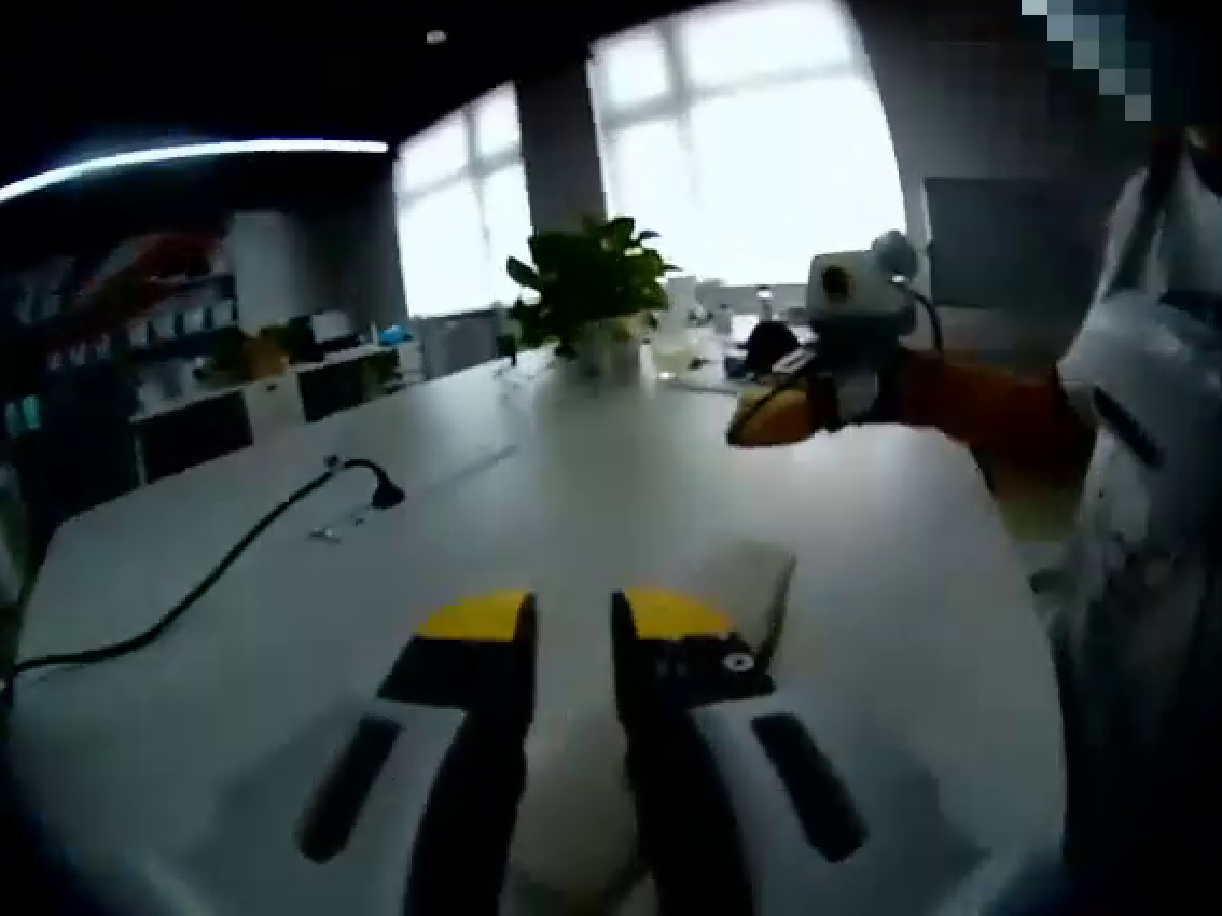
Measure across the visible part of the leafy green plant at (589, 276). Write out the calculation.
Physical span ≈ 35.0 cm
Edges: (511, 316), (649, 246)
Span in the image = √((649 − 511)² + (316 − 246)²) = 155 px
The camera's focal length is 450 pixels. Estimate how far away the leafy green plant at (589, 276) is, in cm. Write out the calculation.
Depth = focal length × physical span ÷ span in the image = 450 × 35.0 ÷ 155 = 101.6 cm
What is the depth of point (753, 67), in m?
1.86
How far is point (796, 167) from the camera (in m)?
1.95
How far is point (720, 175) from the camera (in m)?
2.20
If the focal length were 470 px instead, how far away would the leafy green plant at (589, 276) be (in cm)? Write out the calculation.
Depth = focal length × physical span ÷ span in the image = 470 × 35.0 ÷ 155 = 106.1 cm
